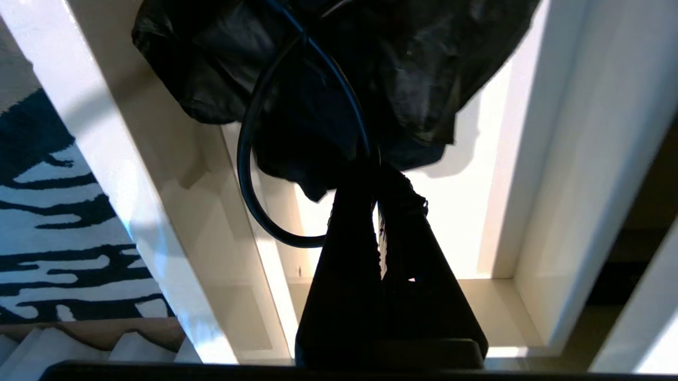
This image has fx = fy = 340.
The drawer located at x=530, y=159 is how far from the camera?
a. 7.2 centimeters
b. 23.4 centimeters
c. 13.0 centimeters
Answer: b
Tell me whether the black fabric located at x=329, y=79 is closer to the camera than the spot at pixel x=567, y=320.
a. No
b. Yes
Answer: b
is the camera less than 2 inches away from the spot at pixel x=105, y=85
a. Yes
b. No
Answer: b
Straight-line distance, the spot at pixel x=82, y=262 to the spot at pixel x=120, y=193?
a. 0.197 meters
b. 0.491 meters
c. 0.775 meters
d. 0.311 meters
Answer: c
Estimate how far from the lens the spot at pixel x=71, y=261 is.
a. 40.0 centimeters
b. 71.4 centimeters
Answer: b
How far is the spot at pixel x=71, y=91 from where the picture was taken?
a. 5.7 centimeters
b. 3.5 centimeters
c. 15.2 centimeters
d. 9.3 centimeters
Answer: d
